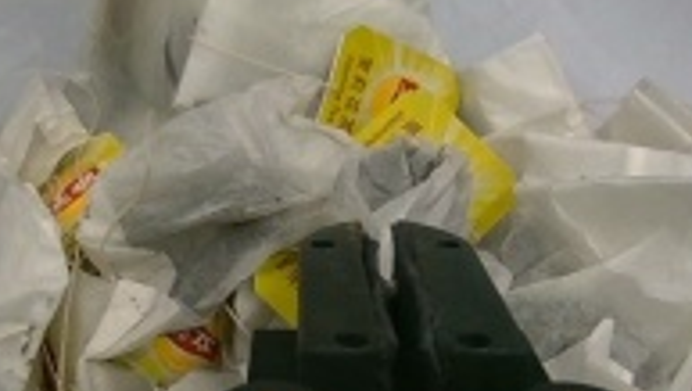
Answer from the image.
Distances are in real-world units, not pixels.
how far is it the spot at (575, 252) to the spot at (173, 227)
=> It comes to 70 mm.
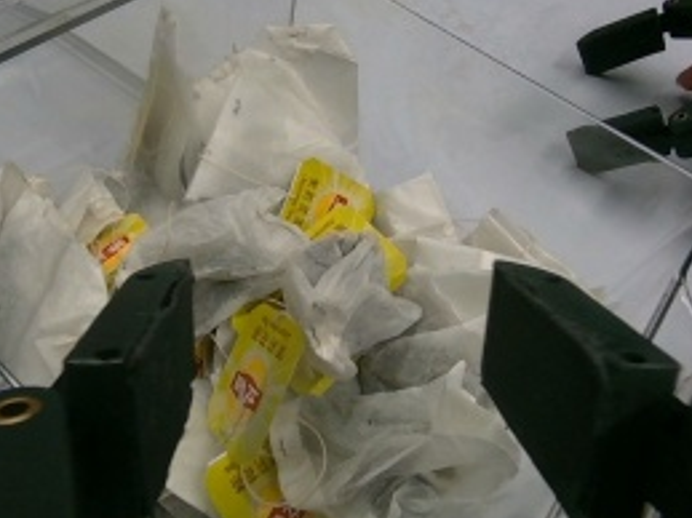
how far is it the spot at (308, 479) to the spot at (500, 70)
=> It comes to 118 mm.
